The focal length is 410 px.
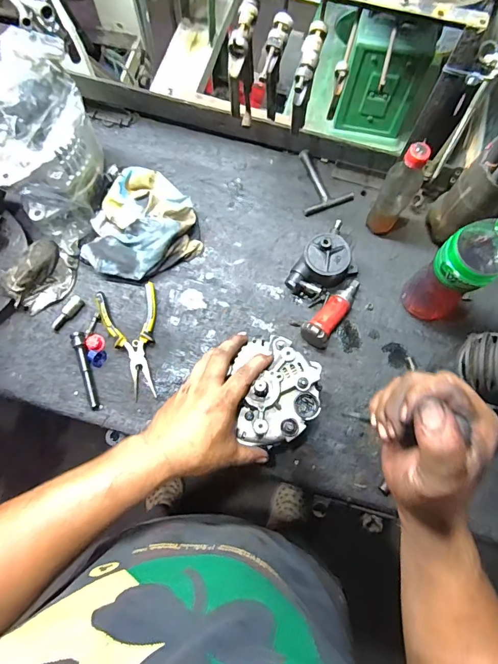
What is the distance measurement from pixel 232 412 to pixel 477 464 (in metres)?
0.250

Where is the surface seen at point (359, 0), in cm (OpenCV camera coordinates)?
(13.0, -38.8, 47.9)

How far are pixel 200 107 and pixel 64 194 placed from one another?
0.313m

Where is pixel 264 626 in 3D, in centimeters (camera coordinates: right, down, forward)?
(1.1, 21.5, 29.9)

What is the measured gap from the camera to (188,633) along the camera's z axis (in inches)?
10.89

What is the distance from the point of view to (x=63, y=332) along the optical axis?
70.0 centimetres

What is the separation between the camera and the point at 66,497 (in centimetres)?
39.3

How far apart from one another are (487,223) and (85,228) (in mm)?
634

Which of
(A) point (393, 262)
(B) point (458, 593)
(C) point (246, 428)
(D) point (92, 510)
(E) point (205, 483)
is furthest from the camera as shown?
(E) point (205, 483)

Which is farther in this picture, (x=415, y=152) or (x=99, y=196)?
(x=99, y=196)

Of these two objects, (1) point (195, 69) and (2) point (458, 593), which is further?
(1) point (195, 69)

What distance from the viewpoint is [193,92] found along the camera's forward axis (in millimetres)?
933

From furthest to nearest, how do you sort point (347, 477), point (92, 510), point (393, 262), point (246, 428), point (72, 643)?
1. point (393, 262)
2. point (347, 477)
3. point (246, 428)
4. point (92, 510)
5. point (72, 643)

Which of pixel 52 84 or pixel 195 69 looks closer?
pixel 52 84

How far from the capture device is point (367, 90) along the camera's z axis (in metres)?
0.758

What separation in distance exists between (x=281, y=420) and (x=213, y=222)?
427 millimetres

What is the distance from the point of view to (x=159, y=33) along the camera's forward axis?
3.256ft

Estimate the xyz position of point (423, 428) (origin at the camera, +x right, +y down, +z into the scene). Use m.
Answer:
(0.116, 0.064, 0.273)

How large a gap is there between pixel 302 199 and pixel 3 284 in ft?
1.762

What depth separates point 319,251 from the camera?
2.219 ft

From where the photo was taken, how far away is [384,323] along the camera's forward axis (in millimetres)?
708

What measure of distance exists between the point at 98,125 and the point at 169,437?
0.674 m

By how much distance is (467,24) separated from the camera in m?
0.466
